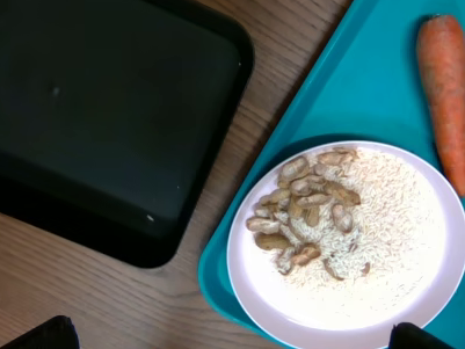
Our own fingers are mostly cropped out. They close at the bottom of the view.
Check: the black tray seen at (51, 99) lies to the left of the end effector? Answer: Yes
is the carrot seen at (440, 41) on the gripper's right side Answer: Yes
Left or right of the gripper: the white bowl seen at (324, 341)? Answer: Right for the white bowl seen at (324, 341).
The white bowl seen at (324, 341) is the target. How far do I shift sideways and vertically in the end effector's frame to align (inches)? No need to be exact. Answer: Go 3 in right and 7 in down.
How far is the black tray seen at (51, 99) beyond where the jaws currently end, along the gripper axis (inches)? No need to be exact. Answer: 9 in in the pointing direction.
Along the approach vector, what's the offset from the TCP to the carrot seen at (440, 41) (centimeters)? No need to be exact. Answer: About 19 cm along the axis.
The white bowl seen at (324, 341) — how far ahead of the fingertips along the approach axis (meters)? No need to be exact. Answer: Close to 0.17 m.
